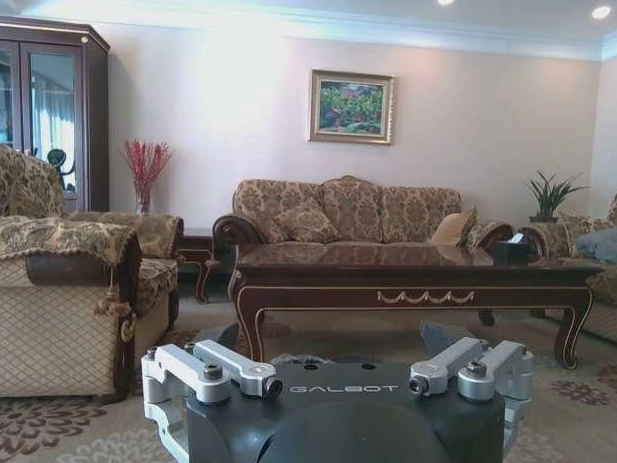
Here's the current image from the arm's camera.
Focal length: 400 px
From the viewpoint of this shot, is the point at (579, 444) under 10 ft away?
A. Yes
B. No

A

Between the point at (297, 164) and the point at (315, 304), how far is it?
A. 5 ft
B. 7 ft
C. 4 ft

B

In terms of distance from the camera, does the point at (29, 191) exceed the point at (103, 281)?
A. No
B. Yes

B

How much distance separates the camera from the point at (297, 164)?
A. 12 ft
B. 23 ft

A

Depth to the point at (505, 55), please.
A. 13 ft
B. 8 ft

A

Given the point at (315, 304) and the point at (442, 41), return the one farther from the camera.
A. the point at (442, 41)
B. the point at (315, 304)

A

